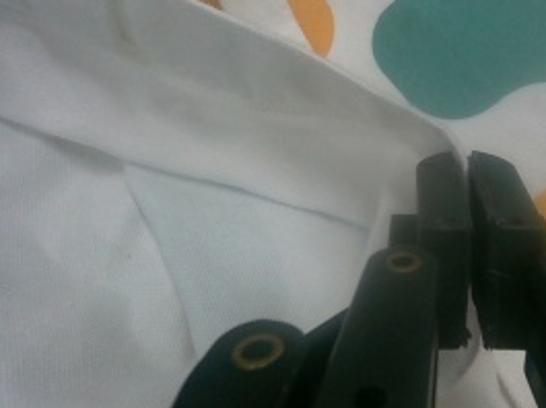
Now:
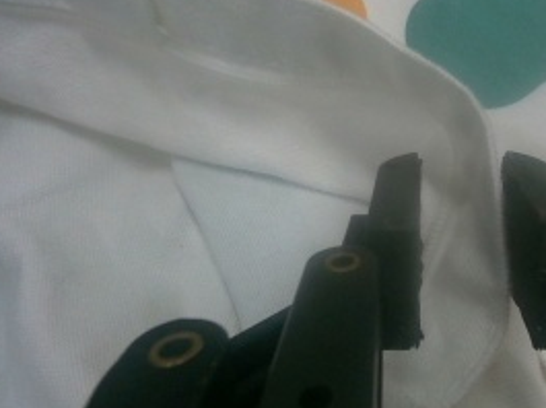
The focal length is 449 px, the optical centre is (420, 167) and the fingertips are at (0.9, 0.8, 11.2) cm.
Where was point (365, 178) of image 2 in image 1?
[330, 194]
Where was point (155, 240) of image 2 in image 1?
[101, 248]
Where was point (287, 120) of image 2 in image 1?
[253, 139]
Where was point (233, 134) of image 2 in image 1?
[197, 147]
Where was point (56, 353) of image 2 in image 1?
out of view
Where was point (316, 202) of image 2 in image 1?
[278, 214]
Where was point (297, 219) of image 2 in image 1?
[259, 229]
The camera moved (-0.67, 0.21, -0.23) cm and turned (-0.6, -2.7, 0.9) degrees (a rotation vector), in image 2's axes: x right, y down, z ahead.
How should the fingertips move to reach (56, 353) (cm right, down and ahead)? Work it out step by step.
In image 1: out of view, so can't triangulate
Depth ≈ 10.0 cm
Right of the camera = (x − centre x) × depth / focal length = (56 − 420) × 10.0 / 449 = -8.1 cm
Down from the camera = (y − centre y) × depth / focal length = (353 − 167) × 10.0 / 449 = 4.1 cm
Offset = (right, down, depth) − fingertips = (-8.1, 4.1, 10.0) − (0.9, 0.8, 11.2) = (-9.0, 3.3, -1.2) cm
Is that point where the fingertips would close? no
